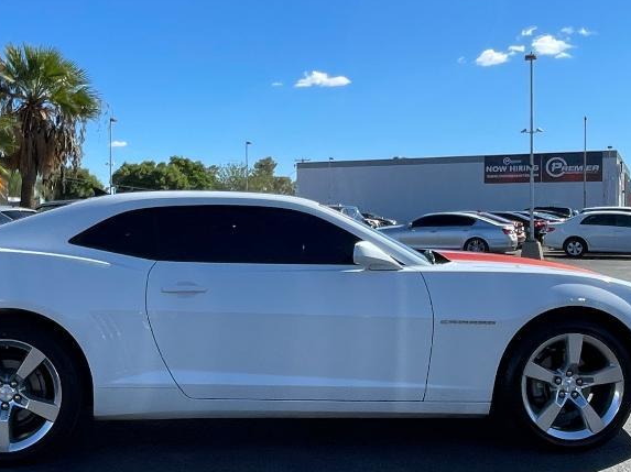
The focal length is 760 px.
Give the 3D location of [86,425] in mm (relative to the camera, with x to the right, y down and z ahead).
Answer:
(-1523, 1262, 4968)

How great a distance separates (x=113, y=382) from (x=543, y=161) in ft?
171

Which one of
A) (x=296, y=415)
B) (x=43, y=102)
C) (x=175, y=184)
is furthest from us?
(x=175, y=184)

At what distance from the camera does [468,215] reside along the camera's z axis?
22.4m

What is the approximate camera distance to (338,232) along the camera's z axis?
443 cm

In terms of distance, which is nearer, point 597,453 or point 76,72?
point 597,453

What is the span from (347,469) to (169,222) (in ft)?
5.57

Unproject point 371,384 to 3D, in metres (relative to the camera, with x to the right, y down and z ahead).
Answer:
(0.30, 0.82, 4.28)

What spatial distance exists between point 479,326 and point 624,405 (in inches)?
39.8

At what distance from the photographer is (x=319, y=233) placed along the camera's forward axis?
441 cm

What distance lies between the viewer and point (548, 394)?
15.1 feet

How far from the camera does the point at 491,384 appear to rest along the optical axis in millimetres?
4409

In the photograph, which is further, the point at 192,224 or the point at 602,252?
the point at 602,252

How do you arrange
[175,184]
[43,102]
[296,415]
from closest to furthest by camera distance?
[296,415], [43,102], [175,184]

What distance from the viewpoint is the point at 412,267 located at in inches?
174

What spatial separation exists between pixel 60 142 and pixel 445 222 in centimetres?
1148

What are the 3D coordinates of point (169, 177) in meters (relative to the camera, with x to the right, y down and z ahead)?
(-12.76, -5.08, 65.31)

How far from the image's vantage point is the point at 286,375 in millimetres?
4209

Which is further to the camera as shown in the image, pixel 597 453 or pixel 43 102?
pixel 43 102

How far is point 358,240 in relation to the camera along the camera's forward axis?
4.44 metres

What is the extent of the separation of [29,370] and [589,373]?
3.18 m

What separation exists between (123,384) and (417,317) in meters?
1.66

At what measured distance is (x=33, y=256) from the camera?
13.5 ft
